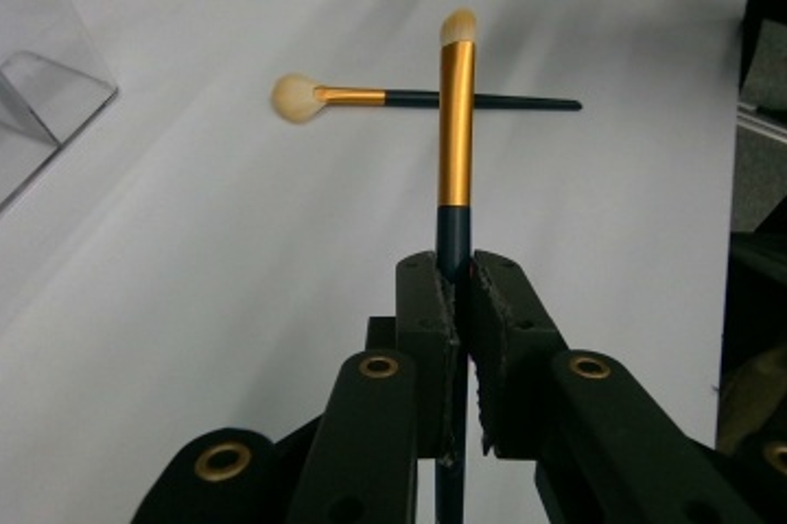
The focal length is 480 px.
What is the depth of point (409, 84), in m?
0.255
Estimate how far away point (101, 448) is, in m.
0.161
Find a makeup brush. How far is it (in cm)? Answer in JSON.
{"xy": [302, 94], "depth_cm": 23.3}
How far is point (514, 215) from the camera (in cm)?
22.4
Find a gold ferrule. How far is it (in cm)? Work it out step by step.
Pixel: (455, 92)
Opposite edges: (456, 42), (456, 204)
Apparent size = 204 - 42 = 162 px
Physical size ~ 3.2 cm
Distance from the camera = focal length * physical size / apparent size = 480 * 3.2 / 162 = 9.5 cm
